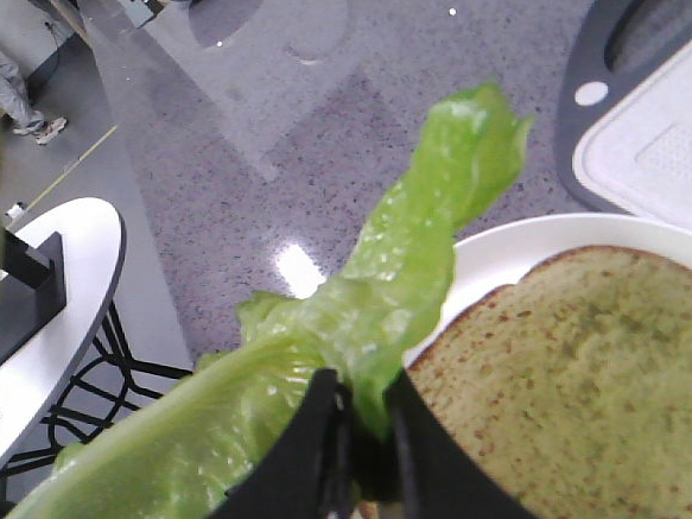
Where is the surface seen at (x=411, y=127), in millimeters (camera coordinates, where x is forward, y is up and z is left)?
(367, 83, -41)

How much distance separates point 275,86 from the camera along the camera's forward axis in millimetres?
517

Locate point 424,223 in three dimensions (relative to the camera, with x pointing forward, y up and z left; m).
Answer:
(0.124, 0.008, -0.017)

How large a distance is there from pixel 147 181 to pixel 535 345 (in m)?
0.442

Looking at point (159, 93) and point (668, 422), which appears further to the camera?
point (159, 93)

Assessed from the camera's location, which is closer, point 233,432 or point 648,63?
point 233,432

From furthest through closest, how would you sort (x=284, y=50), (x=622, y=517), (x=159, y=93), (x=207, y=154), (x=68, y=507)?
(x=159, y=93), (x=284, y=50), (x=207, y=154), (x=622, y=517), (x=68, y=507)

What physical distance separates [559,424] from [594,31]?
0.216m

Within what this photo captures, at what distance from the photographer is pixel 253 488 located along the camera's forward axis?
0.243 feet

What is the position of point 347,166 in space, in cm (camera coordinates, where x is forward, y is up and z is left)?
(38.3, 6.1, -0.1)

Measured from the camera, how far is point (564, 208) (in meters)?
0.265

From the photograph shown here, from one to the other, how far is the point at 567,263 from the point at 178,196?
36.2 cm

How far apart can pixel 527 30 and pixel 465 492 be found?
347 mm

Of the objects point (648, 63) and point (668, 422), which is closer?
point (668, 422)

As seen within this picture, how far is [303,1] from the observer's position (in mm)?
601

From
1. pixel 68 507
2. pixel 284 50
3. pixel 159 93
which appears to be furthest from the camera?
pixel 159 93

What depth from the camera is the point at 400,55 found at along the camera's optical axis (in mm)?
426

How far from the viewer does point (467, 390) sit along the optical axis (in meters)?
0.210

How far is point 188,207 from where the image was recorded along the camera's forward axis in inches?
18.74

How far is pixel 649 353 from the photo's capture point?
0.608 feet

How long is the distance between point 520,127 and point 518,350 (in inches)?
4.10

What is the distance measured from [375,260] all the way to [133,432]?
7.0 centimetres

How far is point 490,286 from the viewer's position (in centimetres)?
25.4
